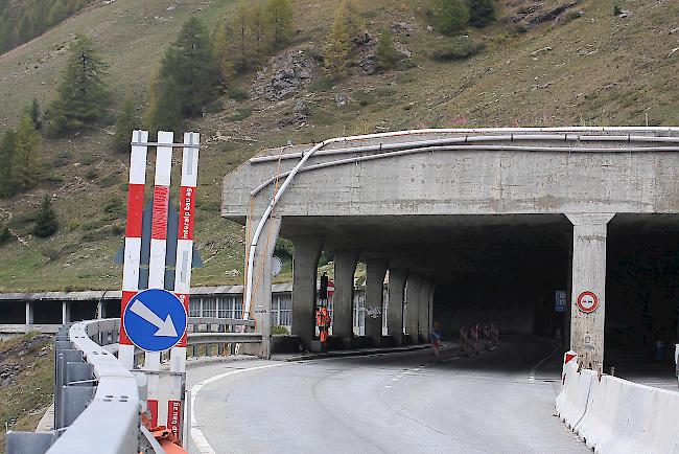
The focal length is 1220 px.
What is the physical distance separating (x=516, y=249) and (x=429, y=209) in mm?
19514

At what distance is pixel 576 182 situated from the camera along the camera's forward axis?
106 feet

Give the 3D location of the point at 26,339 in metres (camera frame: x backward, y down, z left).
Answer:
(-54.12, 4.99, 13.90)

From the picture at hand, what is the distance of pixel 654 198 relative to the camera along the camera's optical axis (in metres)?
31.5

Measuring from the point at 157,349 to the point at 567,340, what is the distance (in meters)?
33.8

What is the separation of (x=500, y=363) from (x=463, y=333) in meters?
5.42

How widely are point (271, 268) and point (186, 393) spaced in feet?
80.1

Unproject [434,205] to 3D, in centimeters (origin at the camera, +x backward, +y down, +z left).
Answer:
(-3319, -58, -258)

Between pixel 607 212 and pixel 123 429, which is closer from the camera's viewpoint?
pixel 123 429

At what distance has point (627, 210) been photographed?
32062 millimetres

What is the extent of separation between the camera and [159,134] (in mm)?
12359

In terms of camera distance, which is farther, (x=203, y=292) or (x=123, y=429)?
(x=203, y=292)

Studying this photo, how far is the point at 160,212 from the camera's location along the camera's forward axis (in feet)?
38.9

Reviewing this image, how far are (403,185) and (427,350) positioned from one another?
1956cm

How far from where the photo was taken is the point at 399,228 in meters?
39.5

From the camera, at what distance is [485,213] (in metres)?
32.8

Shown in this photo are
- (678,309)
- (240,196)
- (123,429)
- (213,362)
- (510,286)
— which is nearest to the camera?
(123,429)

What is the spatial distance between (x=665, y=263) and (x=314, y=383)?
33895mm

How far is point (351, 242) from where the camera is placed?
4609 centimetres

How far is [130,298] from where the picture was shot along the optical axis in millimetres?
11688

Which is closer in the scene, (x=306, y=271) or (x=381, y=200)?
(x=381, y=200)

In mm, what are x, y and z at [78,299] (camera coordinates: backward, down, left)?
(-75000, 4470, 16049)

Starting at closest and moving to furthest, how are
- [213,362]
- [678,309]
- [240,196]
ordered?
[213,362], [240,196], [678,309]
